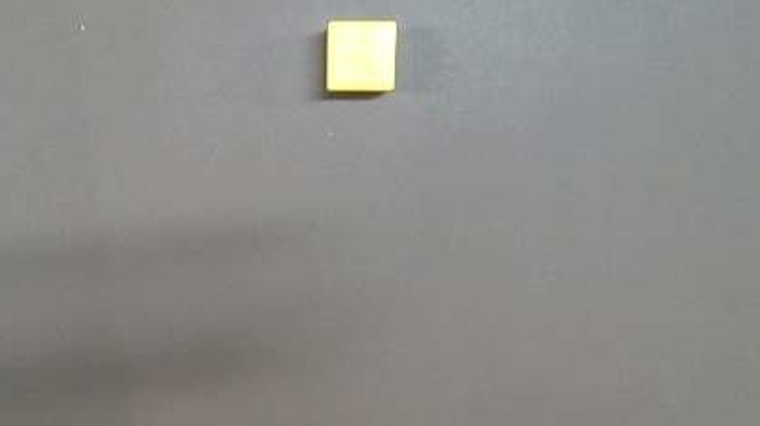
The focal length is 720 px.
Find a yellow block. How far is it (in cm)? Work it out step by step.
Pixel: (360, 45)
Endpoints: (361, 21), (361, 91)
Size in the image = 91 - 21 = 70 px
Actual size ~ 5.1 cm
Depth = focal length * actual size / size in the image = 720 * 5.1 / 70 = 52.5 cm
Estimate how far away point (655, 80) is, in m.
0.568
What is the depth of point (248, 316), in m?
0.631
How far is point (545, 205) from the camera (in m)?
0.596
